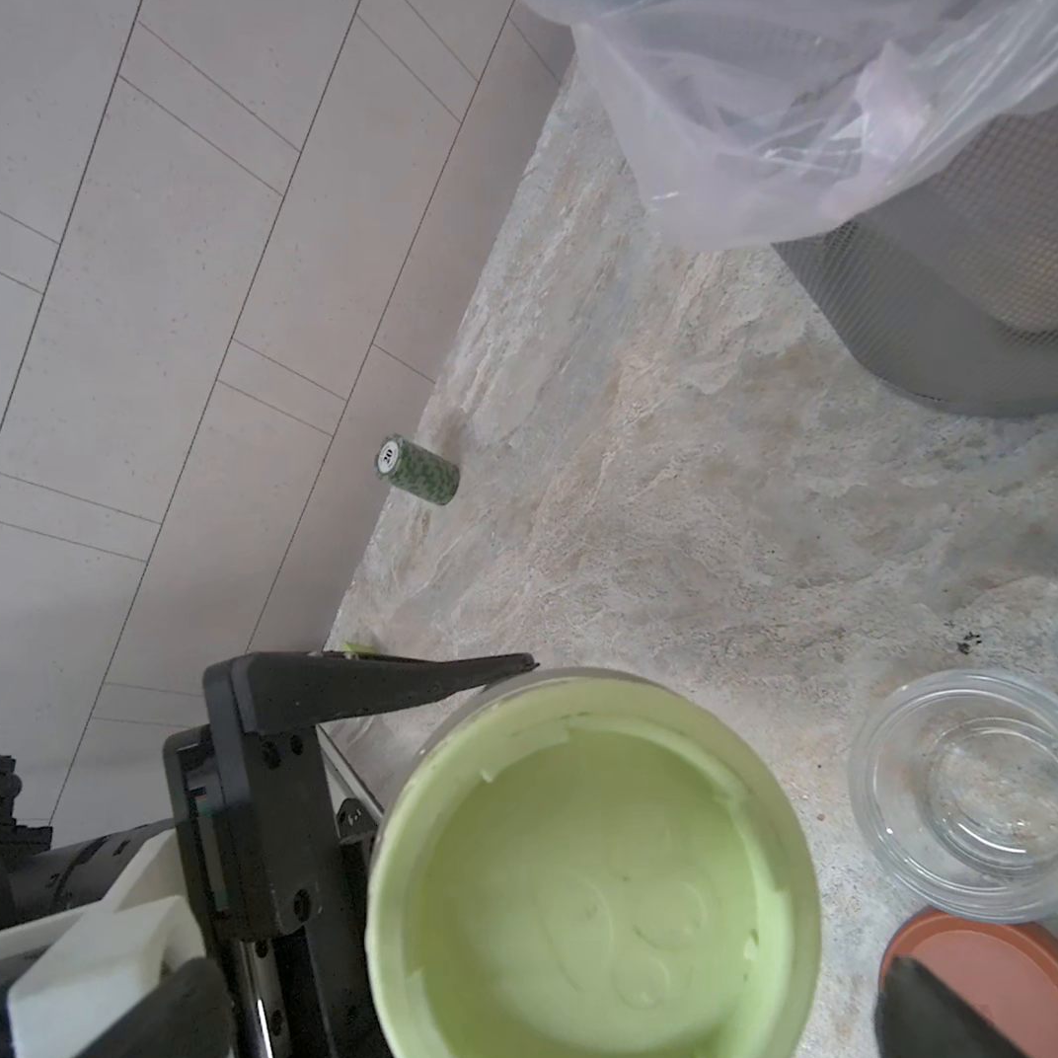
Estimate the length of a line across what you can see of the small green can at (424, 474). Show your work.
Actual size ≈ 7.6 cm
Edges: (378, 451), (456, 491)
Apparent size = sqrt((456 - 378)^2 + (491 - 451)^2) = 88 px
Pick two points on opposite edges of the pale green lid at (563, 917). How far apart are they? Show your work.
Actual size ≈ 8.0 cm
Edges: (368, 917), (818, 917)
Apparent size = 818 - 368 = 450 px
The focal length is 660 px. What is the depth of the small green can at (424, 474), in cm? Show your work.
Depth = focal length * actual size / apparent size = 660 * 7.6 / 88 = 57.0 cm
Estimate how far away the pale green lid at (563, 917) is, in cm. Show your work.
Depth = focal length * actual size / apparent size = 660 * 8.0 / 450 = 11.7 cm
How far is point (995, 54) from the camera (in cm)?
13.9
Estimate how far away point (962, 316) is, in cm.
33.3
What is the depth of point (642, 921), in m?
0.126
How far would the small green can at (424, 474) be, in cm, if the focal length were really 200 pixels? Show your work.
Depth = focal length * actual size / apparent size = 200 * 7.6 / 88 = 17.3 cm
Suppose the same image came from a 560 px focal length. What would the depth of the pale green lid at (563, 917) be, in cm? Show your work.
Depth = focal length * actual size / apparent size = 560 * 8.0 / 450 = 10.0 cm
